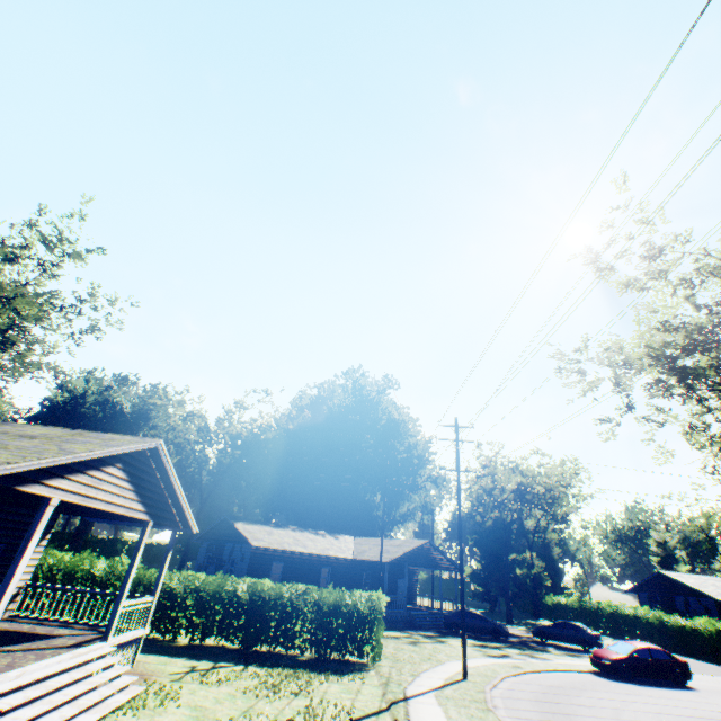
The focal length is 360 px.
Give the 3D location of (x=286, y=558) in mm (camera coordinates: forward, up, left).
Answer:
(29703, -16290, 6080)

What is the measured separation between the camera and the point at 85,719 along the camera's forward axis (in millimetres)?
8227

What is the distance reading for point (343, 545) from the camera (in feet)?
116

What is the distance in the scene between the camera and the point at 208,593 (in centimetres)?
1705

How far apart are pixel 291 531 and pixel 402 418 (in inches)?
1218

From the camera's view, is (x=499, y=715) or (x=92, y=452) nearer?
(x=92, y=452)

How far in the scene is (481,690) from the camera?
46.4 feet

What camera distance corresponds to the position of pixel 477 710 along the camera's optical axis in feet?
39.0

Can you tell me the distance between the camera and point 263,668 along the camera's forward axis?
14039 millimetres

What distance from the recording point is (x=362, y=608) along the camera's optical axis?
16.9 meters

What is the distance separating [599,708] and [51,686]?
18.2 metres

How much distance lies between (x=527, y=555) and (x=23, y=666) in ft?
212

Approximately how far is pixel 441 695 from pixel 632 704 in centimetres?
875

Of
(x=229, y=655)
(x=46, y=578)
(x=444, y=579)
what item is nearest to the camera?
(x=229, y=655)

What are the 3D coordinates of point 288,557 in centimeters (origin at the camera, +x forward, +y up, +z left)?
(2988, -1629, 593)

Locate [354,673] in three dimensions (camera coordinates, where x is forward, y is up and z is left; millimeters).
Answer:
(14648, -12703, 252)

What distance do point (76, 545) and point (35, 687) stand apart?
195 feet

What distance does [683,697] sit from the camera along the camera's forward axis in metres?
16.8

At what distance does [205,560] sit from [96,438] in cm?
2823

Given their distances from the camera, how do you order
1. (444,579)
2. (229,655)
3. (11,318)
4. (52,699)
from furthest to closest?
1. (444,579)
2. (11,318)
3. (229,655)
4. (52,699)

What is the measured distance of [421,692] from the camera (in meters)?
13.1

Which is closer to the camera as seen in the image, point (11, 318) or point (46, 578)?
point (46, 578)

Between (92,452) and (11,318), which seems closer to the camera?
(92,452)
